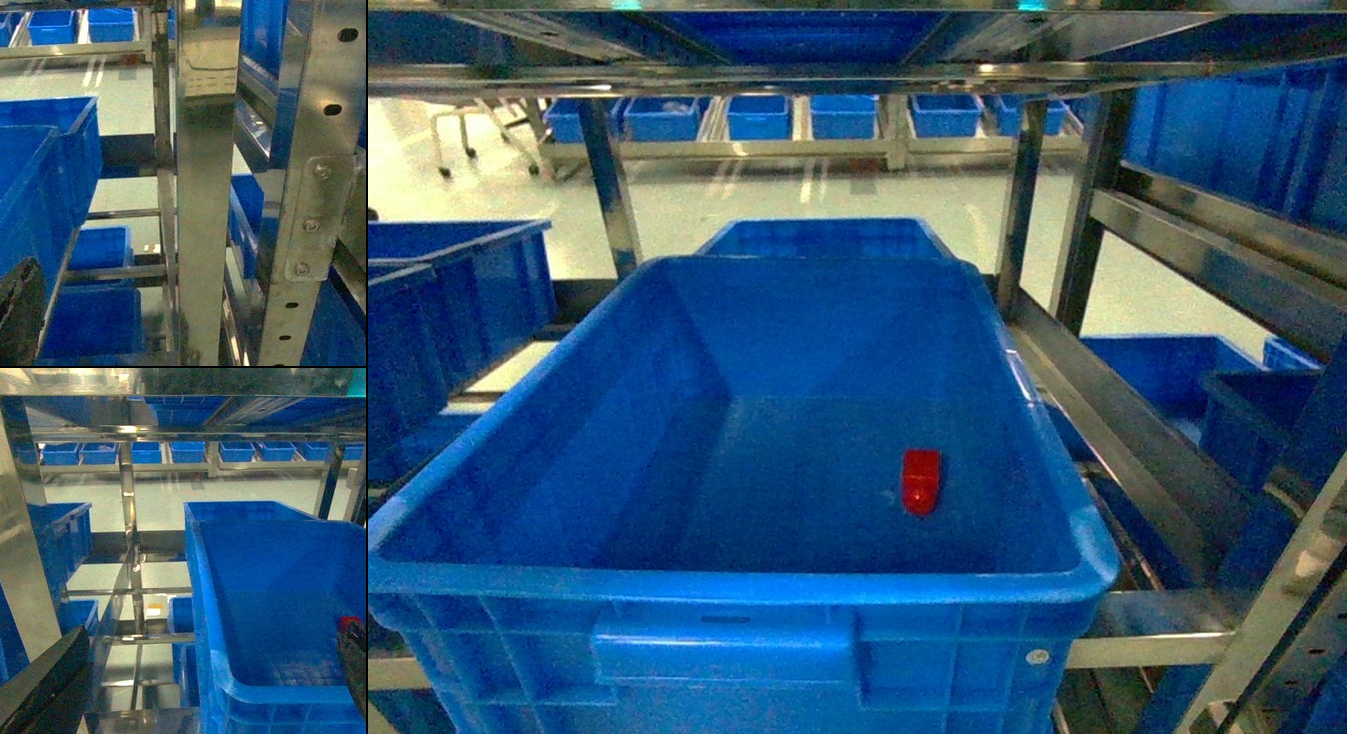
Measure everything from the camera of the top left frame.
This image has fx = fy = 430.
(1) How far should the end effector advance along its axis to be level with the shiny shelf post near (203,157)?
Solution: Approx. 18.3cm
